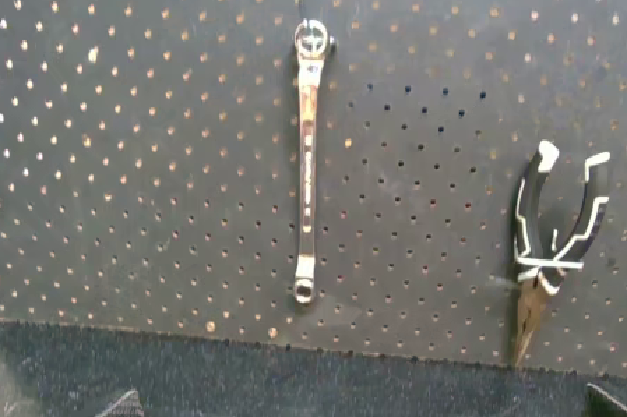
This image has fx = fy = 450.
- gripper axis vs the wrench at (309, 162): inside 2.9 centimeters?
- no
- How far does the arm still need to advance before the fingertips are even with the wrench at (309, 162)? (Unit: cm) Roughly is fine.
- approximately 23 centimeters
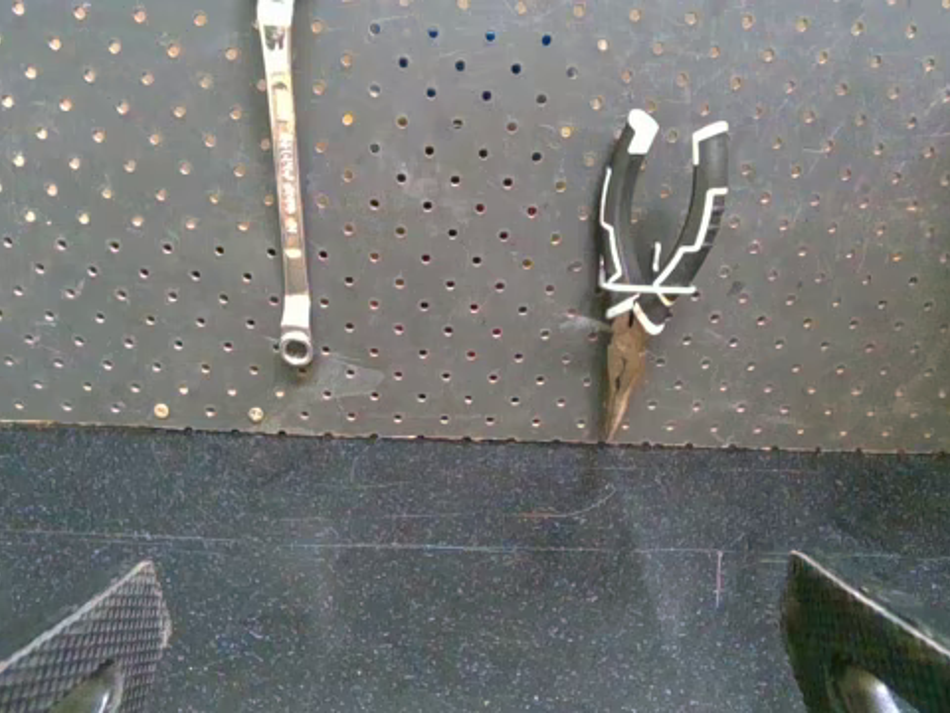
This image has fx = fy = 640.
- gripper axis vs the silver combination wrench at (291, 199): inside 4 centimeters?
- no
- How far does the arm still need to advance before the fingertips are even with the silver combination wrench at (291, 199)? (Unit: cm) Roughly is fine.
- approximately 23 centimeters
